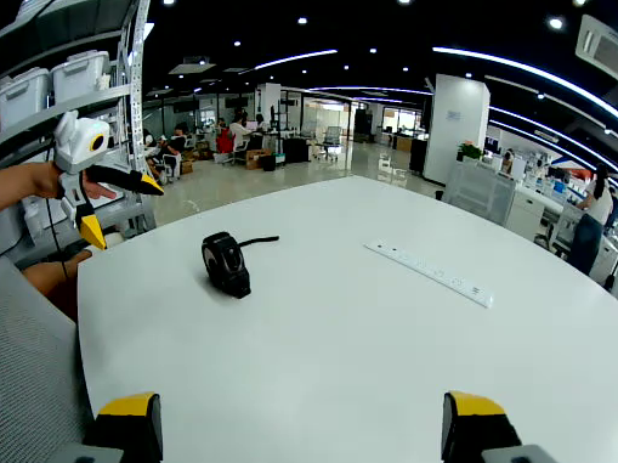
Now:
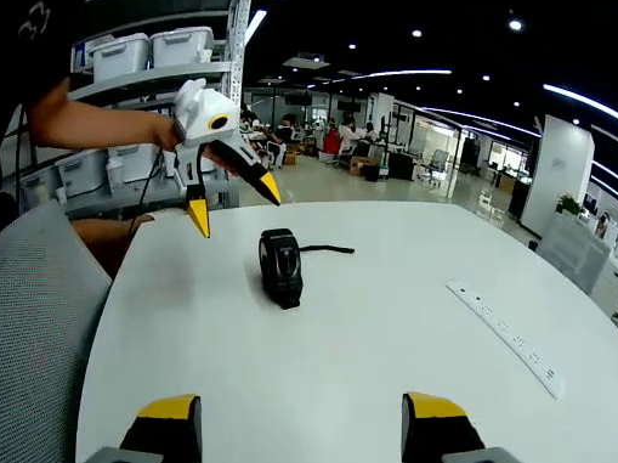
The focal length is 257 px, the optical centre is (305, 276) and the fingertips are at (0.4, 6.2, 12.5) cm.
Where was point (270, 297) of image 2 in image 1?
[223, 292]
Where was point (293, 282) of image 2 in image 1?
[241, 274]
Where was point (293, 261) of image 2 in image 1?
[237, 257]
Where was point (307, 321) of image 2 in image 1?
[261, 303]
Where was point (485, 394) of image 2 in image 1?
[429, 329]
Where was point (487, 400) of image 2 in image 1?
[432, 334]
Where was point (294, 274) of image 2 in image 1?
[240, 267]
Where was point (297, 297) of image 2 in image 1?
[248, 286]
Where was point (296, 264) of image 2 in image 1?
[240, 258]
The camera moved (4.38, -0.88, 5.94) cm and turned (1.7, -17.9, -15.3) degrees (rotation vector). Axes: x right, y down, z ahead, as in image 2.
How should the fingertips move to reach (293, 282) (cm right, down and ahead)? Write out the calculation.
In image 1: (241, 274)
Lens distortion: small
Without the rotation = (241, 274) rotated by (-1.7, 17.9, 15.3) degrees = (323, 276)
Parallax in x = 323 - 293 = 30 px
Pixels from centre = 323 - 305 = 18 px
Depth = (focal length * move right - pixels from centre * move ahead) / parallax = (257 * 4.38 - 18 * 5.94) / 30 = (1125.66 - 106.92) / 30 = 1018.74 / 30 = 34.0 cm
Right of the camera = (x - centre x) * depth / focal length = (293 - 305) * 34.0 / 257 = -1.6 cm
Down from the camera = (y - centre y) * depth / focal length = (282 - 276) * 34.0 / 257 = 0.8 cm
Offset = (right, down, depth) - fingertips = (-1.6, 0.8, 34.0) - (0.4, 6.2, 12.5) = (-2.0, -5.4, 21.5) cm
Would the fingertips close on that exact spot? no
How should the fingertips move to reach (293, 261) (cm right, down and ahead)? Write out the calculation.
In image 1: (237, 257)
Lens distortion: small
Without the rotation = (237, 257) rotated by (-1.7, 17.9, 15.3) degrees = (324, 259)
Parallax in x = 324 - 293 = 31 px
Pixels from centre = 324 - 305 = 19 px
Depth = (focal length * move right - pixels from centre * move ahead) / parallax = (257 * 4.38 - 19 * 5.94) / 31 = (1125.66 - 112.86) / 31 = 1012.8 / 31 = 32.7 cm
Right of the camera = (x - centre x) * depth / focal length = (293 - 305) * 32.7 / 257 = -1.5 cm
Down from the camera = (y - centre y) * depth / focal length = (261 - 276) * 32.7 / 257 = -1.9 cm
Offset = (right, down, depth) - fingertips = (-1.5, -1.9, 32.7) - (0.4, 6.2, 12.5) = (-1.9, -8.1, 20.2) cm
Would the fingertips close on that exact spot? no
